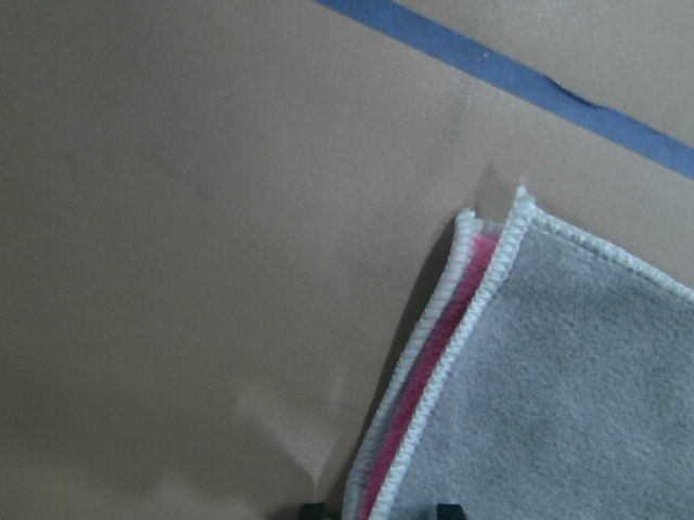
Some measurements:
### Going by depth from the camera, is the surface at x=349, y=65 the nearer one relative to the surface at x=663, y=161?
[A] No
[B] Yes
[B]

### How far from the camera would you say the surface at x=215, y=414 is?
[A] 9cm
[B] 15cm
[B]

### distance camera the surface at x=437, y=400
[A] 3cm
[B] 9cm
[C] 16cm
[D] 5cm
[C]

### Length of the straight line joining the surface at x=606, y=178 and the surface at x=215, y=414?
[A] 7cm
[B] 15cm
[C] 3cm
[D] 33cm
[B]

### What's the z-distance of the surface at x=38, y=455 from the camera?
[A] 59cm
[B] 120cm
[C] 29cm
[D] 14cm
[D]

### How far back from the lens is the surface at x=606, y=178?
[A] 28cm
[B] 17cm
[B]

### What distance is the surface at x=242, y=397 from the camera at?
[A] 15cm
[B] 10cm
[A]

